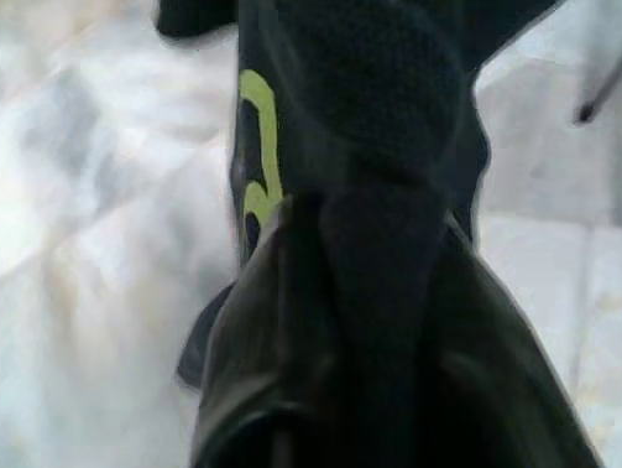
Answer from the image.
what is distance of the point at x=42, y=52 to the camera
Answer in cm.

81.3 centimeters

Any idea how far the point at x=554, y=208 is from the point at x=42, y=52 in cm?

90.5 centimeters

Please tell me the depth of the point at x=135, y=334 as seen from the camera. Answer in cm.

69.4 centimeters

